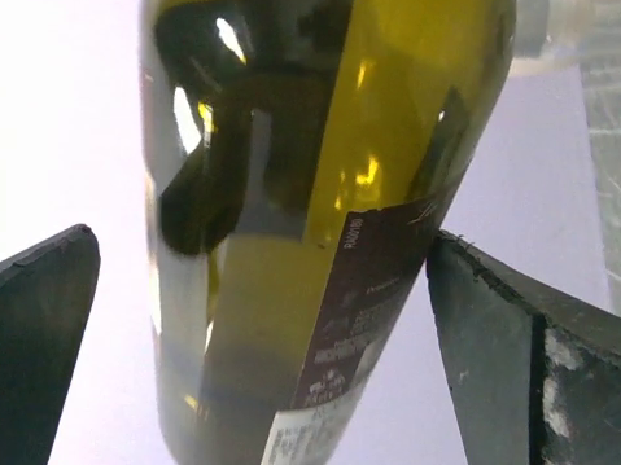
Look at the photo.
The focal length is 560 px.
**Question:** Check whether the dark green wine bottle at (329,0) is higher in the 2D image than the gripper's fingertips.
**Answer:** Yes.

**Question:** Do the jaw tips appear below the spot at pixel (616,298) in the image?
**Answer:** No.

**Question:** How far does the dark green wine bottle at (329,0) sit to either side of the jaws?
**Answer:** Right: 1.3 centimeters.

